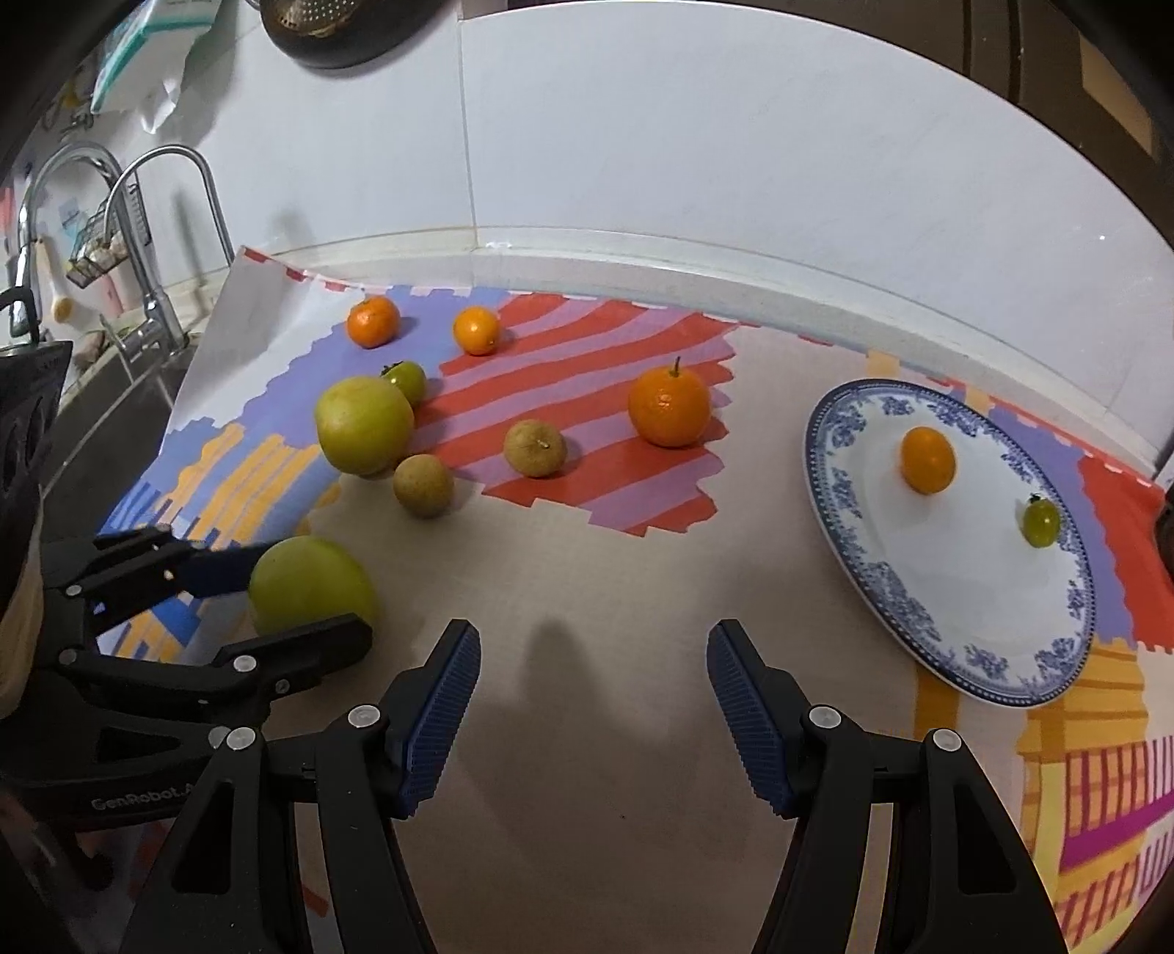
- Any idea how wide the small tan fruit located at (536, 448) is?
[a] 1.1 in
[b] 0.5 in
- [a] 1.1 in
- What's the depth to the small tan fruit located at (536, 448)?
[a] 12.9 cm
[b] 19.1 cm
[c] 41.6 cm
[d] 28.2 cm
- [b] 19.1 cm
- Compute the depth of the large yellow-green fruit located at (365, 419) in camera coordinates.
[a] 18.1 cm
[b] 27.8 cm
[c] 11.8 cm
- [a] 18.1 cm
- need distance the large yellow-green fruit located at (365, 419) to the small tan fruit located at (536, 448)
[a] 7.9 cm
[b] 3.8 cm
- [a] 7.9 cm
